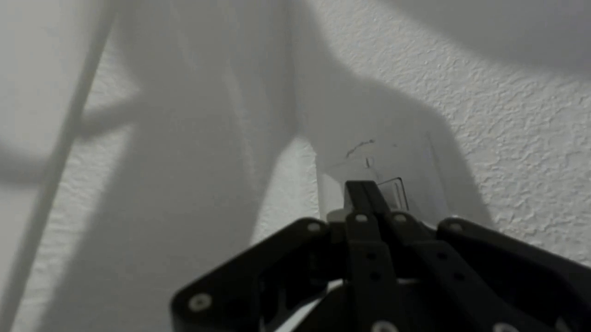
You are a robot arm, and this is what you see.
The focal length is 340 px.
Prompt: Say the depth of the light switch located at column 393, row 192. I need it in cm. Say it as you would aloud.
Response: Eighteen centimetres.

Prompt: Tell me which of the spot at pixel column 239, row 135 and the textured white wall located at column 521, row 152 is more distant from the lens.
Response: The spot at pixel column 239, row 135.

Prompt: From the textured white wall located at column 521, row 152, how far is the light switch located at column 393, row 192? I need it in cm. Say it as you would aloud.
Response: Six centimetres.

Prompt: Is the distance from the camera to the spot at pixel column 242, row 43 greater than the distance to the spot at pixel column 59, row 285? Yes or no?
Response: Yes.

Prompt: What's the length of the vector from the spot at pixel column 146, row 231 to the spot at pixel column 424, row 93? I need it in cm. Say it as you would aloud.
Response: Sixteen centimetres.

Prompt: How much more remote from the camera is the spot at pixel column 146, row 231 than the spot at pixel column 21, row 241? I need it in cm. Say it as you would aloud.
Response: Three centimetres.

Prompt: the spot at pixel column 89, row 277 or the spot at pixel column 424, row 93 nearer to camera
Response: The spot at pixel column 89, row 277.

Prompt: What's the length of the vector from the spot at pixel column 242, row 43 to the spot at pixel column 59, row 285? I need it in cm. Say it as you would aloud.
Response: Eighteen centimetres.

